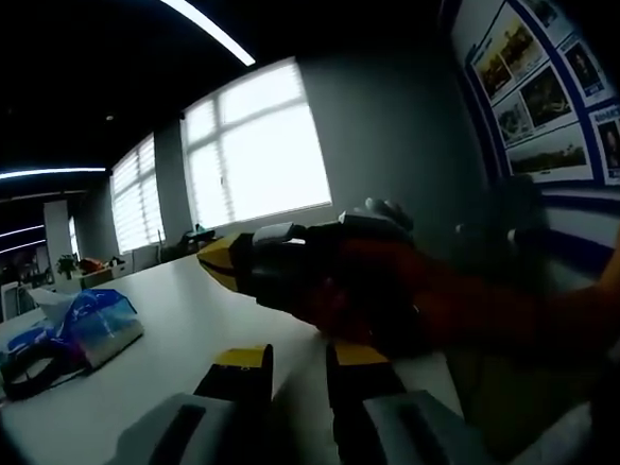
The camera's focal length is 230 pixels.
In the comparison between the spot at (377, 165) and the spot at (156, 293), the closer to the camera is the spot at (156, 293).
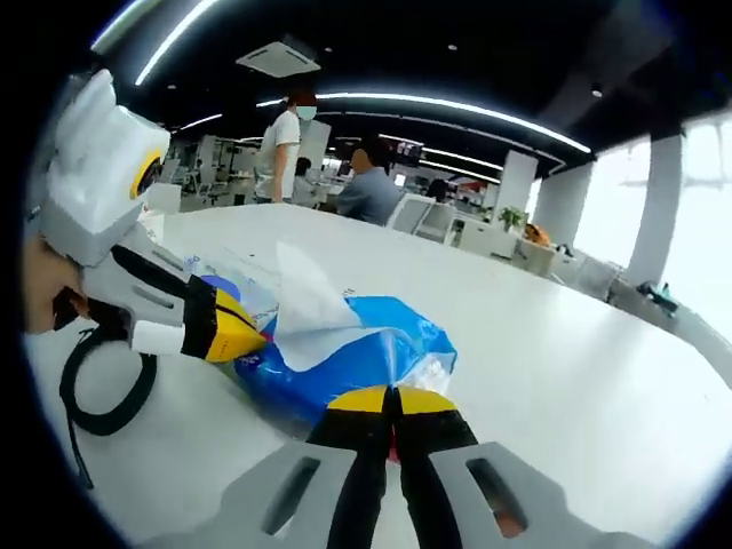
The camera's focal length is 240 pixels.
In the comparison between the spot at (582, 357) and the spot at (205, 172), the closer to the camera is the spot at (582, 357).
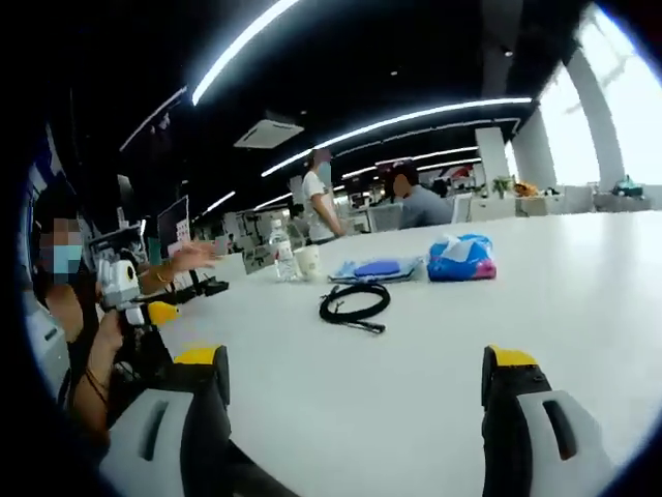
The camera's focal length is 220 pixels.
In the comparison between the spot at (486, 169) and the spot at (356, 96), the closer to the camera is the spot at (356, 96).
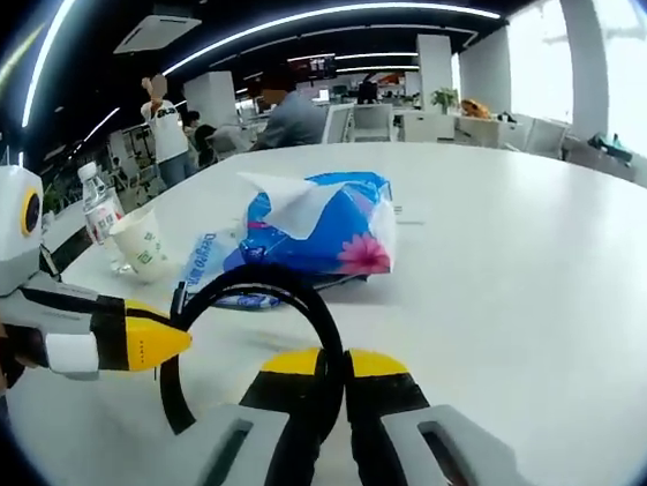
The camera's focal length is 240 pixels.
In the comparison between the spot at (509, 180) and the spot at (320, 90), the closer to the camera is the spot at (509, 180).
